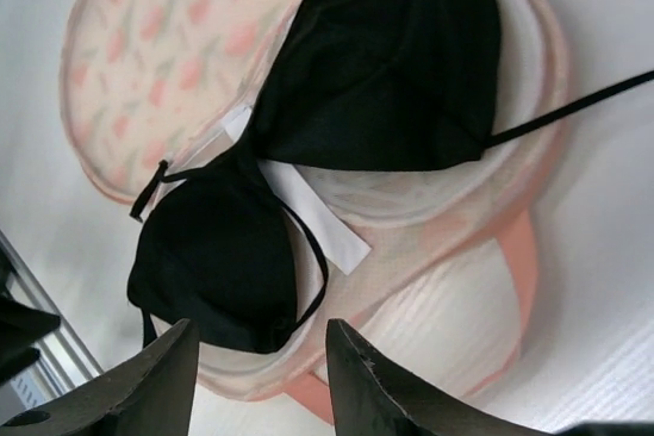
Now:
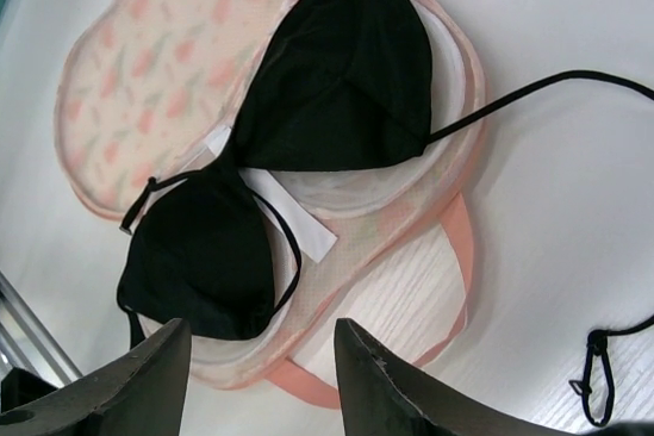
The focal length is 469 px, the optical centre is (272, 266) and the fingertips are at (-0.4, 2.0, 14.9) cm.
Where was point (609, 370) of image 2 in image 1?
out of view
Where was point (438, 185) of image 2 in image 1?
[499, 198]
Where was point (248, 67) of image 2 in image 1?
[272, 35]
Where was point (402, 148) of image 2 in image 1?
[455, 151]
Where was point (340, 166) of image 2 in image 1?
[379, 166]
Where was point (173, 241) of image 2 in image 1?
[183, 243]
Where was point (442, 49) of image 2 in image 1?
[516, 24]
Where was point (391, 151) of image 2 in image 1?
[442, 155]
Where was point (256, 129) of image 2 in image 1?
[280, 116]
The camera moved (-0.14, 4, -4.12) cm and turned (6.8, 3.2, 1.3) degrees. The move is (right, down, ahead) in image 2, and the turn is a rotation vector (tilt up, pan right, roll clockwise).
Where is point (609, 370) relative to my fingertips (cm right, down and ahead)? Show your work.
Match in image 1: out of view, so can't triangulate
Depth by eye ≈ 24.6 cm
Right of the camera ≈ 18.0 cm
Down from the camera ≈ 5.6 cm
Offset = (right, down, depth) − fingertips = (18.0, 5.6, 24.6) − (-0.4, 2.0, 14.9) = (18.4, 3.6, 9.7) cm
Between the fingers? no
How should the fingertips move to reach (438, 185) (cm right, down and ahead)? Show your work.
Match in image 1: (499, 198)
Lens distortion: small
Corrected for the turn = (499, 198) rotated by (-6.8, -3.2, -1.3) degrees = (464, 250)
Disparity in y = 250 − 185 = 65 px
Pixels from centre = 250 − 266 = -16 px
Depth = (focal length × move down − pixels from centre × move ahead) / disparity = (469 × 4 − (-16) × (-4.12)) / 65 = (1876 − 65.92) / 65 = 1810.08 / 65 = 27.8 cm
Right of the camera = (x − centre x) × depth / focal length = (438 − 272) × 27.8 / 469 = 9.8 cm
Down from the camera = (y − centre y) × depth / focal length = (185 − 266) × 27.8 / 469 = -4.8 cm
Offset = (right, down, depth) − fingertips = (9.8, -4.8, 27.8) − (-0.4, 2.0, 14.9) = (10.2, -6.8, 12.9) cm
Between the fingers? no
